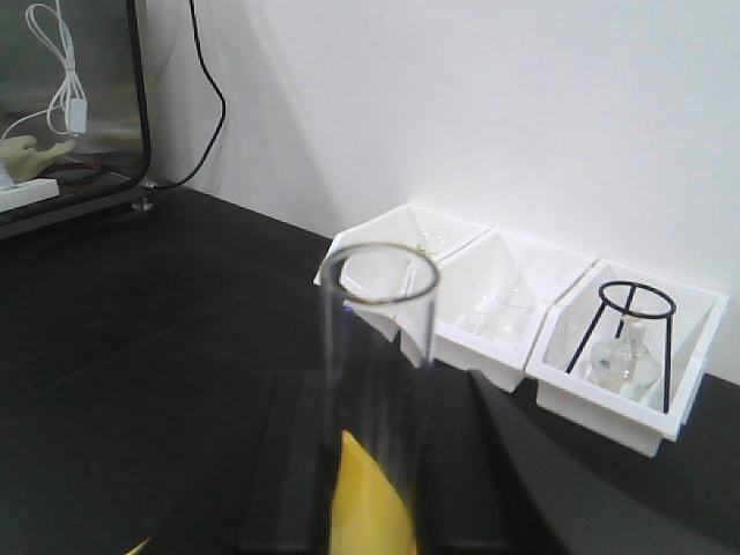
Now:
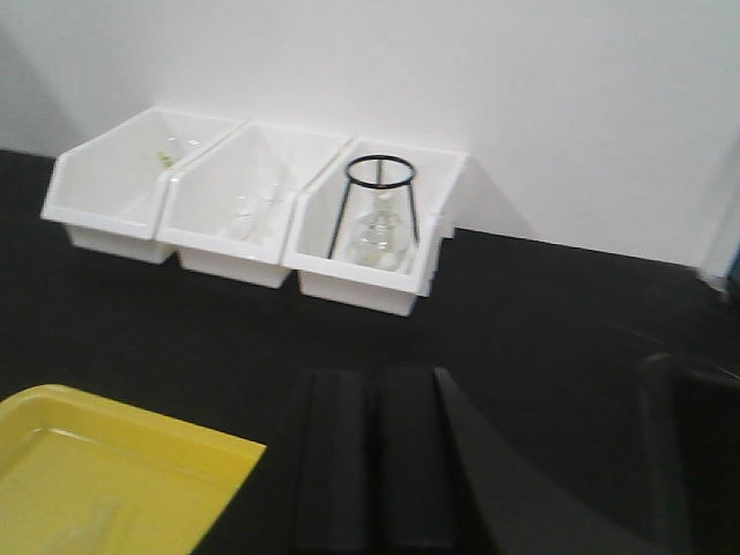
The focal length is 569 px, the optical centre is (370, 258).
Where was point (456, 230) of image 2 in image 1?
[704, 375]
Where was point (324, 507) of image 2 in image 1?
on the gripper
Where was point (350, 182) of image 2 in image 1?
[605, 303]
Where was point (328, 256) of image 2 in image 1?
[568, 372]
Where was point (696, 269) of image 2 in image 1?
out of view
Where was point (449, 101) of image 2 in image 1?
[718, 241]
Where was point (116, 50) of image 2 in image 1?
[391, 152]
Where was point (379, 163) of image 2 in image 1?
[632, 290]
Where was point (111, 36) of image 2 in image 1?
[390, 141]
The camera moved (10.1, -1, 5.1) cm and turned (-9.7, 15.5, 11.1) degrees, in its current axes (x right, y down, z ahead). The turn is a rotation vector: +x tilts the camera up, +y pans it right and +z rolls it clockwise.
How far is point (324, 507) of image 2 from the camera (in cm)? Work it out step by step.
Match in image 1: it moves with the camera, so can't triangulate
Estimated depth: about 7.4 cm
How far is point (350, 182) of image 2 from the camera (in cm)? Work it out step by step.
Match in image 1: (605, 303)
Lens distortion: small
Corrected for the turn = (605, 303) rotated by (9.7, -15.5, -11.1) degrees = (436, 178)
Shift in x = 436 - 350 = 86 px
Pixels from centre = 436 - 370 = 66 px
Depth = (focal length * move right - pixels from centre * move ahead) / shift = (569 * 10.1 - 66 * 5.1) / 86 = (5746.9 - 336.6) / 86 = 5410.3 / 86 = 62.9 cm
